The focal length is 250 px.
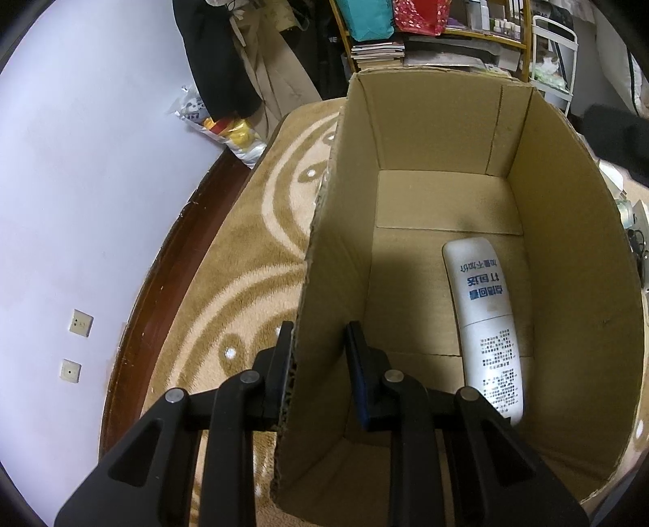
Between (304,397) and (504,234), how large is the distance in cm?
19.3

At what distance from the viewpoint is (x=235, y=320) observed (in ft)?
0.735

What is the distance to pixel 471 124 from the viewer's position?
0.500 ft

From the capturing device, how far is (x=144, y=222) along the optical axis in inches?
30.42

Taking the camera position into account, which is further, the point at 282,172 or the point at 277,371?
the point at 282,172

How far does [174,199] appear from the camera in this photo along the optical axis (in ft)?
2.871

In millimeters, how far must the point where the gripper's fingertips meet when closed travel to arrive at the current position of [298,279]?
99

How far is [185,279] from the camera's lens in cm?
90.8

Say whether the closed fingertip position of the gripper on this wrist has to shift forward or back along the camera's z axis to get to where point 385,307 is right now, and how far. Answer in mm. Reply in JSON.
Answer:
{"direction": "forward", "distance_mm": 43}

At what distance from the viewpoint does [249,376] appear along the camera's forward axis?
75mm

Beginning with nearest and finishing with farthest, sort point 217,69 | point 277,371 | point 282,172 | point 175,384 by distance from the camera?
point 277,371 < point 175,384 < point 282,172 < point 217,69

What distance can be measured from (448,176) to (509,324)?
144 mm

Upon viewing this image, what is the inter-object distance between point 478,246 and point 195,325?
274 millimetres

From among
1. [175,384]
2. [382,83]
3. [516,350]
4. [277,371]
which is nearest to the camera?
[277,371]

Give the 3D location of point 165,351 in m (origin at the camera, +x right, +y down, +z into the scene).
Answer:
(-0.180, 0.100, 0.237)

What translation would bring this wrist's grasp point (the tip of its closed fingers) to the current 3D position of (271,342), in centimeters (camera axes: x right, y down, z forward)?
(-4.2, 3.2, 7.4)

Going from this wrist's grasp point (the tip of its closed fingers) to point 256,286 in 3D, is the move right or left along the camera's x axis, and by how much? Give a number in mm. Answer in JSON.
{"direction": "left", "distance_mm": 61}

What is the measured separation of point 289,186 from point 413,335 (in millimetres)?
218

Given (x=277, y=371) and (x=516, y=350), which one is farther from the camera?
(x=516, y=350)

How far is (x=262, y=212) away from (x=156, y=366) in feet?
0.750

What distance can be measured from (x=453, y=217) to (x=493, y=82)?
120 mm

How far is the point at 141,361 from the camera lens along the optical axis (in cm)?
80.0

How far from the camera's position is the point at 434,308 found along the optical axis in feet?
0.532

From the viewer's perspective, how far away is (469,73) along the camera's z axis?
11.4 cm

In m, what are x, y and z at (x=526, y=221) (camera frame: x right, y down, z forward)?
(0.172, -0.036, 0.155)

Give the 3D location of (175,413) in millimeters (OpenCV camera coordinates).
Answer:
(-42, 43, 54)
